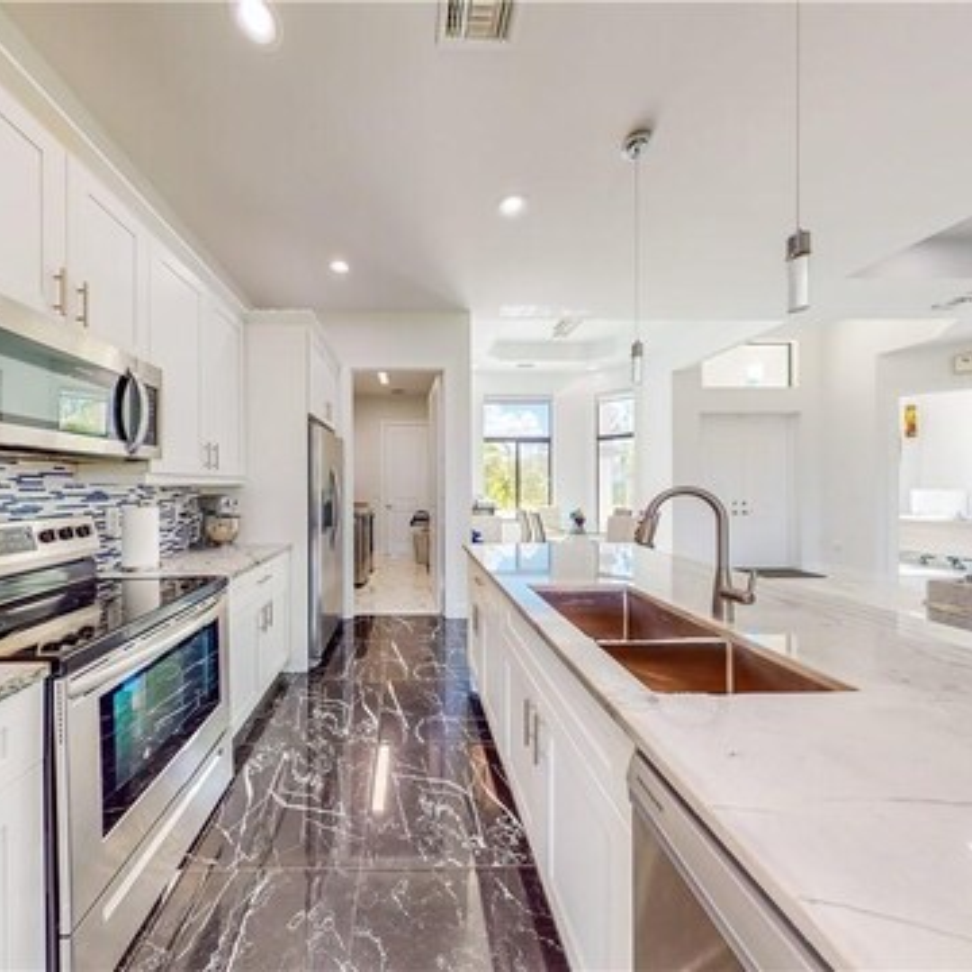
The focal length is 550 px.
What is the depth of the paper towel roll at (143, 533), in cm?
242.6
